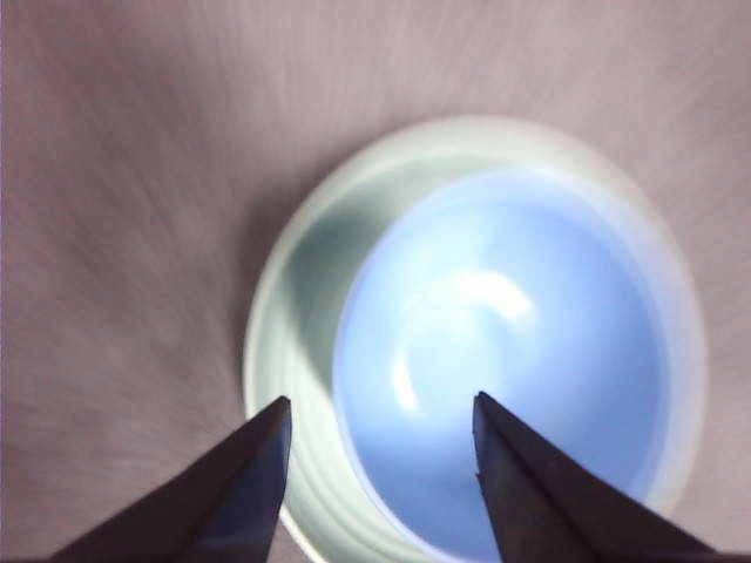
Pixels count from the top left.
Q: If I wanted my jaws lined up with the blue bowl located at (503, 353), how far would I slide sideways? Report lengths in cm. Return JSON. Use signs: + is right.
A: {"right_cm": 5.5}
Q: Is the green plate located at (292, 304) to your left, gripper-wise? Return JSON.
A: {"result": true}
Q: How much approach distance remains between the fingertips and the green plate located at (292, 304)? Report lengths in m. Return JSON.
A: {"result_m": 0.092}
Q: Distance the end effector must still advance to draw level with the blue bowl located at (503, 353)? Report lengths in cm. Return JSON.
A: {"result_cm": 11.5}
